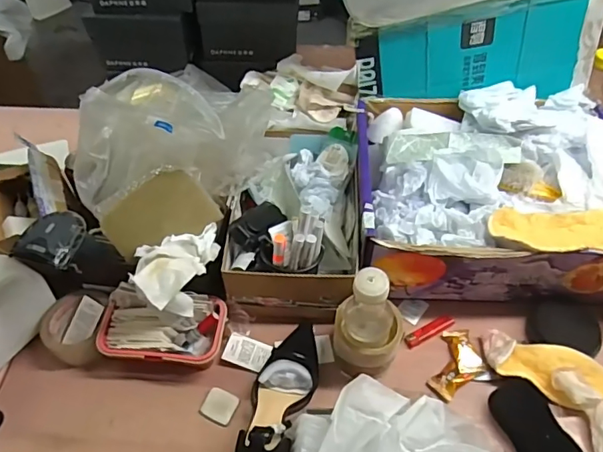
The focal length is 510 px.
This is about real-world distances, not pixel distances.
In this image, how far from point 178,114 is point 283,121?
8.71 inches

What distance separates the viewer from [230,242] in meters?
0.725

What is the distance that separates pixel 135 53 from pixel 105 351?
1.842 feet

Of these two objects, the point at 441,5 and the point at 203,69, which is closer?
the point at 441,5

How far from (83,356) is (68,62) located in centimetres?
159.0

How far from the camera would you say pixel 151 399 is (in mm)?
684

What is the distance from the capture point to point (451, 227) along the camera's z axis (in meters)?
0.668

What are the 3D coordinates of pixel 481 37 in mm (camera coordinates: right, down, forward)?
(269, -282, 761)

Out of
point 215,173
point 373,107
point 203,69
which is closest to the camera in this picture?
point 215,173

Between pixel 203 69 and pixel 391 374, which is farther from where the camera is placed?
pixel 203 69

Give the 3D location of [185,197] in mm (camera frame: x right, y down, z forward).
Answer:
(-162, -40, 707)

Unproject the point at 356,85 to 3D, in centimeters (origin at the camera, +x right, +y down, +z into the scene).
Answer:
(8.9, -22.9, 82.1)

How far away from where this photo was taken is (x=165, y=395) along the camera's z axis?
69.0cm

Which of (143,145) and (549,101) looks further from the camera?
(549,101)

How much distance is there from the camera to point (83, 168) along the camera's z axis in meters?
0.682

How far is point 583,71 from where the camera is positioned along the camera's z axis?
79.6cm

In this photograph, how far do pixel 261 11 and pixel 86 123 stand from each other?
0.426 m

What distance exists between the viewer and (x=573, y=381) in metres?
0.649

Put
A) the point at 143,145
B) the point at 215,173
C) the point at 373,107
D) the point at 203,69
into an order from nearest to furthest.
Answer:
the point at 143,145 < the point at 215,173 < the point at 373,107 < the point at 203,69

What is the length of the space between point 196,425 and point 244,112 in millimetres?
414

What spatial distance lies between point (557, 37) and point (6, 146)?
104.3cm

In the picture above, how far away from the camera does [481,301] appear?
2.516 feet

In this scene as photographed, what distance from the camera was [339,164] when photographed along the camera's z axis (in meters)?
0.820
